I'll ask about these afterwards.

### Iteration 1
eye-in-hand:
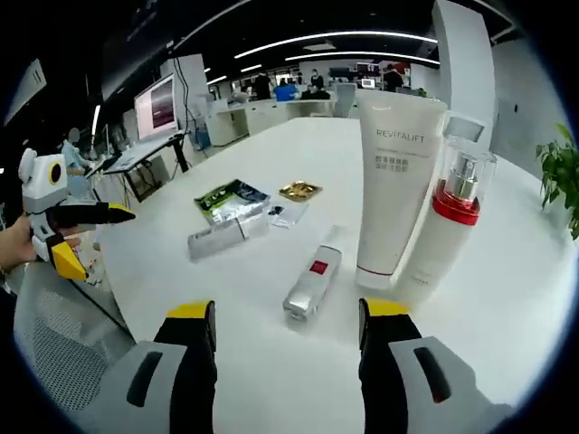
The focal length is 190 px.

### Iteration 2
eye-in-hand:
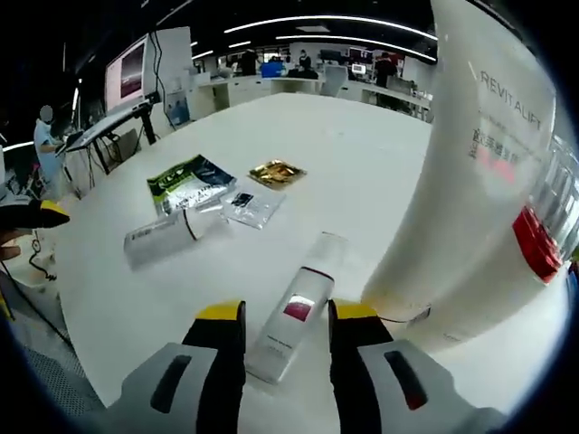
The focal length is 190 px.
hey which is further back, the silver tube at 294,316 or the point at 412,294 silver tube at 294,316
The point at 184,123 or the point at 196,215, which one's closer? point at 196,215
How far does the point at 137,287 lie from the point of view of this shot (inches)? 5.6
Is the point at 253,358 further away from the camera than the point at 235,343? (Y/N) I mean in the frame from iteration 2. Y
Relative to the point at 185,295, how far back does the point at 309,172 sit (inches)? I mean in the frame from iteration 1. 8.6
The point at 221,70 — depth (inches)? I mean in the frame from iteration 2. 122.4
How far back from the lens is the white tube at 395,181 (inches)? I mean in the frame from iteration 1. 4.4
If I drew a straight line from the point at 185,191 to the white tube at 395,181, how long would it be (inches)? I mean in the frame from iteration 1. 19.3
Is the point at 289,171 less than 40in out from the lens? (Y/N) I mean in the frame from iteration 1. Y
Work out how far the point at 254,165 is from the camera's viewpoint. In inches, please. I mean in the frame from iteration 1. 20.2
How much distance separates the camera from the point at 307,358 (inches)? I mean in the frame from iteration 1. 5.6
